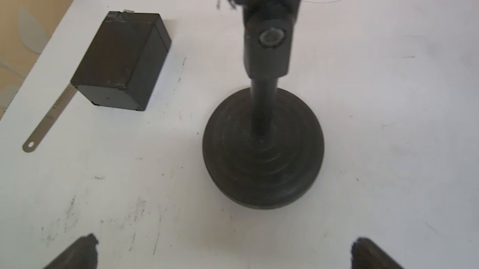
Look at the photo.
Would a 10 cm advance of the TCP along its approach vector fall short of the metal ruler? Yes or no? yes
Quick sanity check: is the black box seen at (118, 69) closer than 48 cm to the end effector tips? Yes or no? yes
How far must I translate sideways so my jaws align with the metal ruler? left by 21.8 cm
